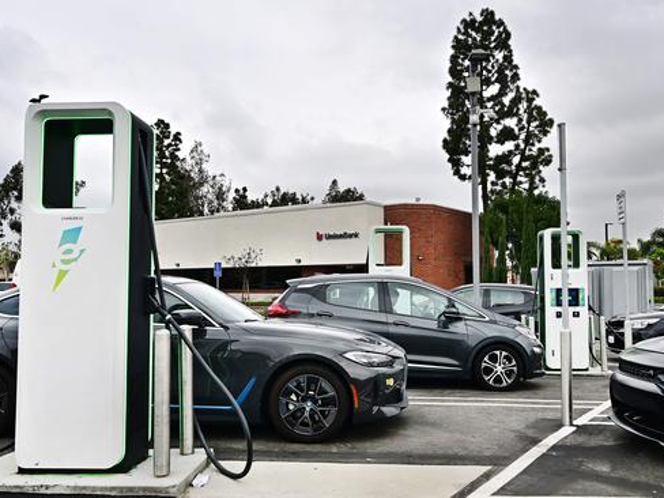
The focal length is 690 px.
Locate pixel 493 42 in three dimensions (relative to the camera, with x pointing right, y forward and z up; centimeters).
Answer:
(988, 4250, 1265)

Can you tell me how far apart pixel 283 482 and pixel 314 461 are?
0.66m

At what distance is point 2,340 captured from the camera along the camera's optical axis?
6259 mm

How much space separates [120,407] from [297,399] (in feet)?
6.32

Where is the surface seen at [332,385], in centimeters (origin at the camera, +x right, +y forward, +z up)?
(0, 615, -123)

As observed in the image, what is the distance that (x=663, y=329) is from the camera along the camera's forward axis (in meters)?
13.4

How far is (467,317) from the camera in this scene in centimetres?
966

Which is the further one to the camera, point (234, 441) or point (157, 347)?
point (234, 441)

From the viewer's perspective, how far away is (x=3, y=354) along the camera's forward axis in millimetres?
6175

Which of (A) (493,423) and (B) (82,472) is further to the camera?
(A) (493,423)

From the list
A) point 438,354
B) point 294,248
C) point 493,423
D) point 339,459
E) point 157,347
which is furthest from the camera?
point 294,248

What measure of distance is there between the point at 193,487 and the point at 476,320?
19.1ft

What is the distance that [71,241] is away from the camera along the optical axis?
4.72 metres

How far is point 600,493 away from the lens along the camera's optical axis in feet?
15.9

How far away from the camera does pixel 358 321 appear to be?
9.47 meters

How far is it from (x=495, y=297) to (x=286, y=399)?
9.89 meters

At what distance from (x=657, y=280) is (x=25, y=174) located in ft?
227

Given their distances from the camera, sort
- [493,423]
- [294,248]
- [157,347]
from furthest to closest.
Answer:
[294,248], [493,423], [157,347]

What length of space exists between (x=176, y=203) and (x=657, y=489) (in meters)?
62.6

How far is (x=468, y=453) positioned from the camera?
593 cm

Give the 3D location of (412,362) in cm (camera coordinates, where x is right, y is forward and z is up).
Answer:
(111, 946, -156)

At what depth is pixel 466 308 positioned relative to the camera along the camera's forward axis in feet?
32.2
